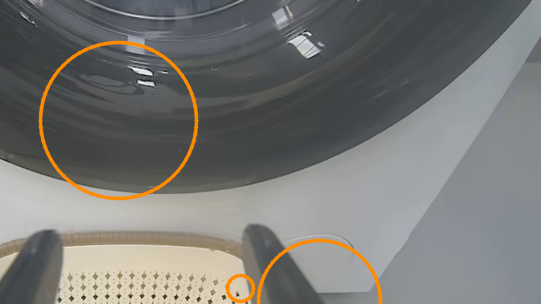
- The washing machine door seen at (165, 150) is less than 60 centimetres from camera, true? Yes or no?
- Yes
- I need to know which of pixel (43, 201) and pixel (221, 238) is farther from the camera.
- Pixel (221, 238) is the more distant one.
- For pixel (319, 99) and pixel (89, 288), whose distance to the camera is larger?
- Pixel (89, 288), it's more distant.
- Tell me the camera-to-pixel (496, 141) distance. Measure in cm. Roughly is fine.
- Looks like 102 centimetres.
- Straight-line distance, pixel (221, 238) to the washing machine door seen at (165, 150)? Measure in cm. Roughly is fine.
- It's about 15 centimetres.
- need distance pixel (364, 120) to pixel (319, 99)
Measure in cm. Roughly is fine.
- Close to 3 centimetres.
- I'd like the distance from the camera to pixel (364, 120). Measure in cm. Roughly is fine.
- Pixel (364, 120) sits about 34 centimetres away.
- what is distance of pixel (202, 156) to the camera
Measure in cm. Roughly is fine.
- It's about 34 centimetres away.
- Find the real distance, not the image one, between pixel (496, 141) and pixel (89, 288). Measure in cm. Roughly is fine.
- I get 86 centimetres.
